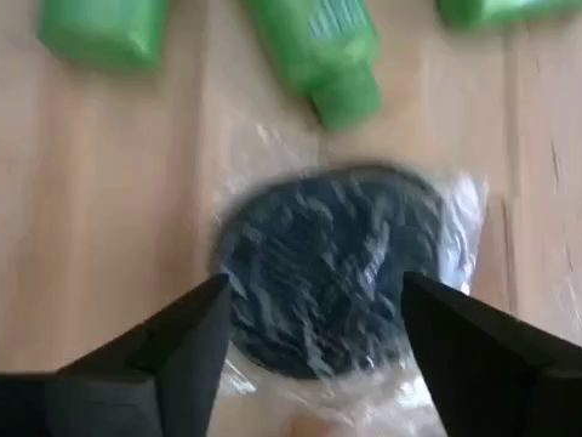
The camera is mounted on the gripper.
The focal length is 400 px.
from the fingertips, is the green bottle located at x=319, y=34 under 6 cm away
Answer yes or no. no
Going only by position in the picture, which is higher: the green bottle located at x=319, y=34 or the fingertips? the green bottle located at x=319, y=34
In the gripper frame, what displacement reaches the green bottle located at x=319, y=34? right 0.1 cm, up 6.7 cm, forward 4.6 cm
